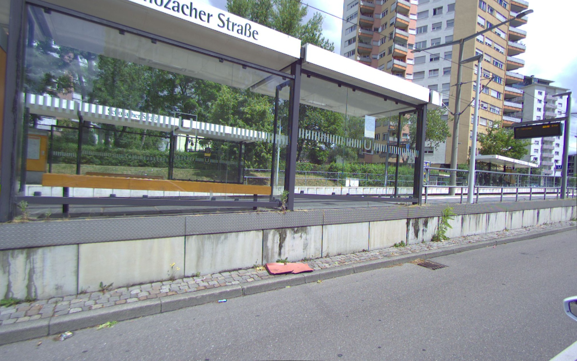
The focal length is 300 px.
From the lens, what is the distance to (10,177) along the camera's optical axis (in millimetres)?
3243

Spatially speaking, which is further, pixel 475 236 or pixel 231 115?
pixel 231 115

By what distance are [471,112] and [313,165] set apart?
2833 cm

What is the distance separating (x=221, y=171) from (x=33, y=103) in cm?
2280

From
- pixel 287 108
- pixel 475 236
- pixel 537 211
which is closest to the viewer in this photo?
pixel 287 108

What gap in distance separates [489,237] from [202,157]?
2522 centimetres

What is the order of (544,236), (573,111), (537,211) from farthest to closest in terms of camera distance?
(573,111) > (537,211) > (544,236)

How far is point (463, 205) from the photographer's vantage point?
7.98 meters

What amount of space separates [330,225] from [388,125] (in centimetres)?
5414

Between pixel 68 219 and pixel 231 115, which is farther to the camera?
pixel 231 115

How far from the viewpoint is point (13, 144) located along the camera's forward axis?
3.20 metres

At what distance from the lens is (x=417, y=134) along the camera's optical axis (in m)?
6.94

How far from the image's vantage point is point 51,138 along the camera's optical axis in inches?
133

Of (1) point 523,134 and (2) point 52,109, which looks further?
(1) point 523,134

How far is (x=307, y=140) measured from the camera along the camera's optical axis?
35762 mm

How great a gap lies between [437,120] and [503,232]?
41290 millimetres

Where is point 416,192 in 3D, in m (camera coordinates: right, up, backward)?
(2.94, -0.21, -6.94)

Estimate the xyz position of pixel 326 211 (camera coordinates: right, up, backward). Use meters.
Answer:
(0.65, -0.50, -5.37)

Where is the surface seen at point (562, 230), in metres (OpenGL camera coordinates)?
(8.88, -1.50, -9.66)

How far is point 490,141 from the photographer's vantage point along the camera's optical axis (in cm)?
4837

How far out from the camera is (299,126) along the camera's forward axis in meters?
5.19

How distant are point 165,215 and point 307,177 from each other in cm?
2639

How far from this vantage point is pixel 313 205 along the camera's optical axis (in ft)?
18.6
